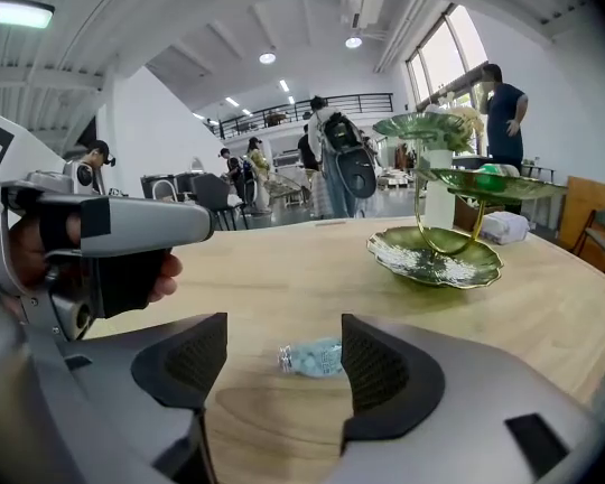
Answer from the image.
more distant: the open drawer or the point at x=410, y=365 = open drawer not visible
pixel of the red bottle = not in view
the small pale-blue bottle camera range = 148 mm
